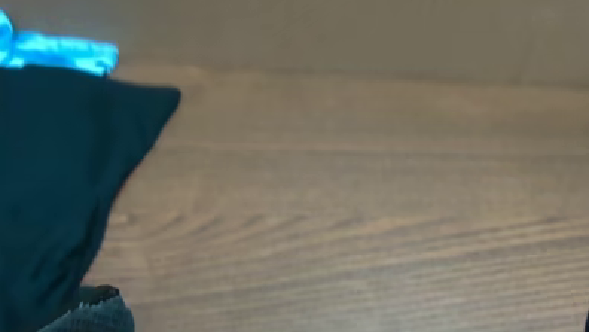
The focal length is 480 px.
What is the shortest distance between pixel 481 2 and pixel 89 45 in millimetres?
454

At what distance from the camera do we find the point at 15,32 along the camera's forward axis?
56.4 centimetres

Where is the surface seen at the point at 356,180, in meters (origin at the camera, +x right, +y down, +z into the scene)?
(0.058, 0.014, 0.446)

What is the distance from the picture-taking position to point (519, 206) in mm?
429

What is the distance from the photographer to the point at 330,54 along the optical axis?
587mm

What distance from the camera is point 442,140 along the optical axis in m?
0.51

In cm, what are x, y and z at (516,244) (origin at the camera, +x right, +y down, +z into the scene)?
(18.7, 6.7, 39.0)

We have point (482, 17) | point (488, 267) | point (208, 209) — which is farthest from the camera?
point (482, 17)

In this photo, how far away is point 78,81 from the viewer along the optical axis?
1.682 ft

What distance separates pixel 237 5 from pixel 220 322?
1.168ft

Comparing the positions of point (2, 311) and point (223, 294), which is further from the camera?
point (223, 294)

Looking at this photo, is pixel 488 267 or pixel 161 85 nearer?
pixel 488 267

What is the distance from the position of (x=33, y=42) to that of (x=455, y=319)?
0.52m

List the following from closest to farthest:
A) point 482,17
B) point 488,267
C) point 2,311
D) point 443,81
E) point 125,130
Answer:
1. point 2,311
2. point 488,267
3. point 125,130
4. point 482,17
5. point 443,81

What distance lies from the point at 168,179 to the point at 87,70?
0.20 metres

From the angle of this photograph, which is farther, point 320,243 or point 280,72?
point 280,72

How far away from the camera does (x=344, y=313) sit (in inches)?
13.22

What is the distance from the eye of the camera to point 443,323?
0.33m

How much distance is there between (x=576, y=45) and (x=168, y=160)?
51.9 cm

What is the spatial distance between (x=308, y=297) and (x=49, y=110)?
30.2 cm

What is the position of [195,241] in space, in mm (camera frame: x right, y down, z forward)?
(-73, 57, 380)

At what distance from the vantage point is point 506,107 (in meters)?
0.57

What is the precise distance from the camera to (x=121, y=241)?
378 mm
